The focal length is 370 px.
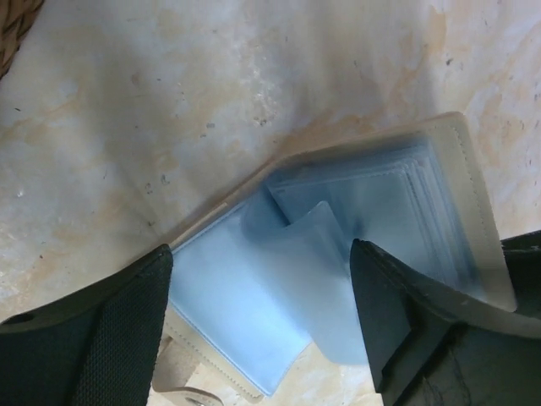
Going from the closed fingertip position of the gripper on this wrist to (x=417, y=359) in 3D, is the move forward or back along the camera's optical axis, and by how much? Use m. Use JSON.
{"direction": "back", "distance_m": 0.061}

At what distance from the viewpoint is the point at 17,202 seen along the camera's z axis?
12.8 cm

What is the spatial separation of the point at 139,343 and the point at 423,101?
0.534 feet

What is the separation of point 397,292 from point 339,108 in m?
0.092

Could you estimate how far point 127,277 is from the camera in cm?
10.2

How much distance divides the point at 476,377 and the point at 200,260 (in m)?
0.116

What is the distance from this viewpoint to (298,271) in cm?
15.8

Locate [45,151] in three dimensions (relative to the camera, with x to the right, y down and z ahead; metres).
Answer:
(-0.079, -0.018, 0.126)

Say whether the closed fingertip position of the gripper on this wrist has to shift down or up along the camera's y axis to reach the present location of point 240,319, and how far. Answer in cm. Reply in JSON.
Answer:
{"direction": "down", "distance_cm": 3.6}

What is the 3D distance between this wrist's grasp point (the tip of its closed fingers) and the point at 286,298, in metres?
0.036

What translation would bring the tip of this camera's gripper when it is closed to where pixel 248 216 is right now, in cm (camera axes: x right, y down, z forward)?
(-0.8, -1.3, 0.8)

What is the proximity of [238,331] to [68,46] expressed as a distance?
0.137 m

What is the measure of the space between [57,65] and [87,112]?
1.7 cm

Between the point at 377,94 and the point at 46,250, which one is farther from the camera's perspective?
the point at 377,94

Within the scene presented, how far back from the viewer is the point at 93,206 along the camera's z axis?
0.454ft

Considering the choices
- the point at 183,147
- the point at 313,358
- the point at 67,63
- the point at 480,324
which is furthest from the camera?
the point at 313,358

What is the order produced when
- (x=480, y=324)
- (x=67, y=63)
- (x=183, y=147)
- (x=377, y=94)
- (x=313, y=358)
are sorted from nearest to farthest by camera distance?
(x=480, y=324)
(x=67, y=63)
(x=183, y=147)
(x=377, y=94)
(x=313, y=358)

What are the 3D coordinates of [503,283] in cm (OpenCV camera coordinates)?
(8.9, 3.1, 13.9)

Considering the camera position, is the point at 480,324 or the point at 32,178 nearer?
the point at 480,324

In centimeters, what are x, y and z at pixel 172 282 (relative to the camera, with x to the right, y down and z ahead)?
(-4.2, 3.4, 15.7)

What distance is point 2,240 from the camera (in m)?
0.131

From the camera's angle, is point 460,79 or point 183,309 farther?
point 460,79

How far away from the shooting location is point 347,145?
14.9 cm

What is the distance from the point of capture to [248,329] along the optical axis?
17.8 cm

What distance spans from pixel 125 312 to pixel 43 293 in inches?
2.89

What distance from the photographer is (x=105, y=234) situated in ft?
0.473

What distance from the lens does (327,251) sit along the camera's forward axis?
5.79 inches
